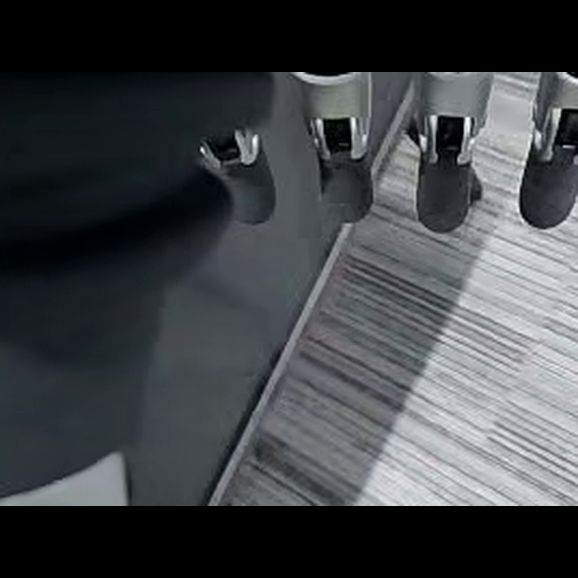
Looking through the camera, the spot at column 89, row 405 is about 7 centimeters away.
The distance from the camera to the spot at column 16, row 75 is 6 centimeters.
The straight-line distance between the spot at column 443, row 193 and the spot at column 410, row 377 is 49 centimeters.
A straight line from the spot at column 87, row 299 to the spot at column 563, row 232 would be 62 centimeters long.
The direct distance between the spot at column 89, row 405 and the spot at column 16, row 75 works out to 3 centimeters.
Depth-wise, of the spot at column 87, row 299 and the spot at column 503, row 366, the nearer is the spot at column 87, row 299.
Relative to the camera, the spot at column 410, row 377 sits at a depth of 66 centimeters.
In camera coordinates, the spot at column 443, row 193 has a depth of 19 centimeters.
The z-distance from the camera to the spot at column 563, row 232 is 62 centimeters.
